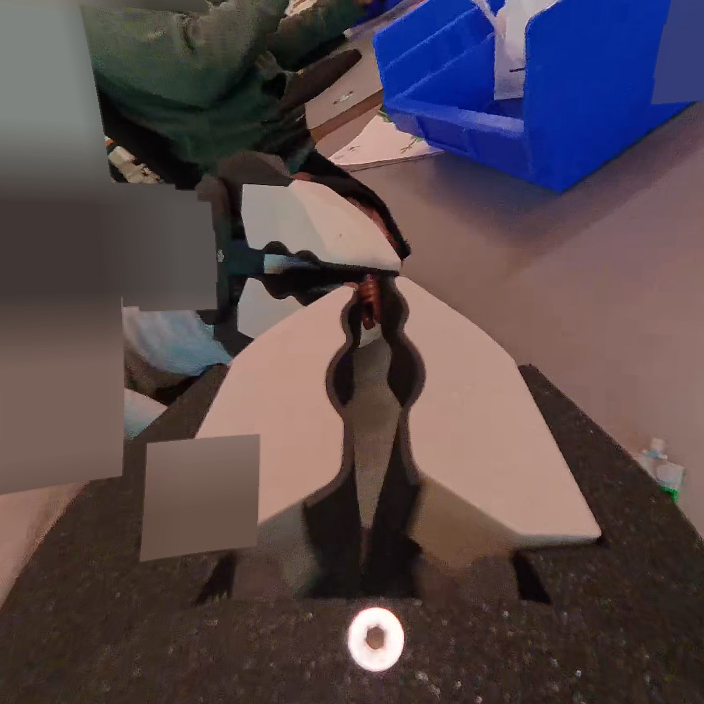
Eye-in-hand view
range to point 461,463 - 74 mm
point 361,59 depth (from camera) - 783 mm
point 197,100–point 385,118 distance - 489 mm
point 608,555 observed depth - 61 mm
point 295,325 depth value - 107 mm
